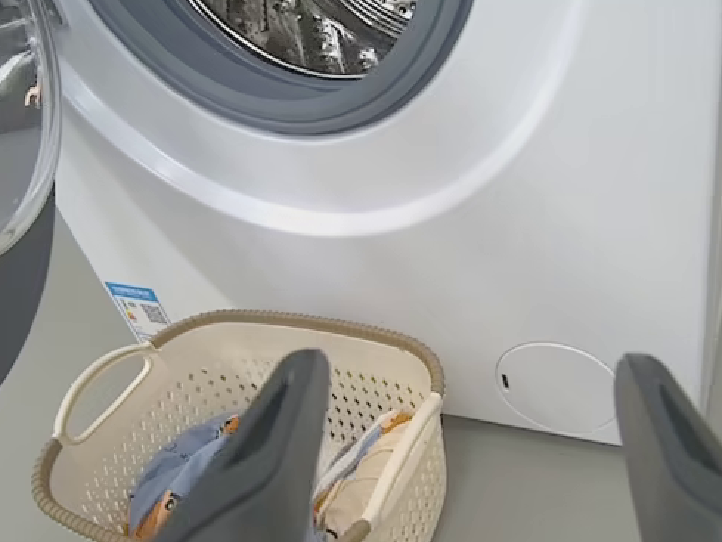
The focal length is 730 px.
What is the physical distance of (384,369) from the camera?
61.7cm

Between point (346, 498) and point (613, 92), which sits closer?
point (613, 92)

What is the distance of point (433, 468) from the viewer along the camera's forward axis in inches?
21.03

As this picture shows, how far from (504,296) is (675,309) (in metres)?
0.123

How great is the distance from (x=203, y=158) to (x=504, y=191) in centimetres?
26.3

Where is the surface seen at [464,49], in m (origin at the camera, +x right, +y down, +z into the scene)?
(0.063, -0.137, 0.444)

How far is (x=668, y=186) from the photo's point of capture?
0.415 m

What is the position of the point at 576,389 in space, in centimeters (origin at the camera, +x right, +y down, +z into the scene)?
(16.7, 9.2, 56.2)

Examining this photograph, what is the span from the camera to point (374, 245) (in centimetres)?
56.5

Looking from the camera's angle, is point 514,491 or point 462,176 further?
point 514,491

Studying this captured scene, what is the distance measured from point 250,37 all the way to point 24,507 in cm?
49.2

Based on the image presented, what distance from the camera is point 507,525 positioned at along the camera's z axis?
22.93 inches

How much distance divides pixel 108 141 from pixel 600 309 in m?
0.416

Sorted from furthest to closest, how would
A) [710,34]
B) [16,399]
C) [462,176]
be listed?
[16,399] > [462,176] > [710,34]

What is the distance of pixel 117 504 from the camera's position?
621 mm

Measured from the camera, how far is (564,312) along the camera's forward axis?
517 mm

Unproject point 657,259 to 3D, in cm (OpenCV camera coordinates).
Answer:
(18.8, -0.7, 45.1)

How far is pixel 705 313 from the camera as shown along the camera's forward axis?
1.515 ft

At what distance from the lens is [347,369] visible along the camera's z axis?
640mm

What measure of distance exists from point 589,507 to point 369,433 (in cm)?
18.6

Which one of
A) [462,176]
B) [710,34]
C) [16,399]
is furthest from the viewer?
[16,399]

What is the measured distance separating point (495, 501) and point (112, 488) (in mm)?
311
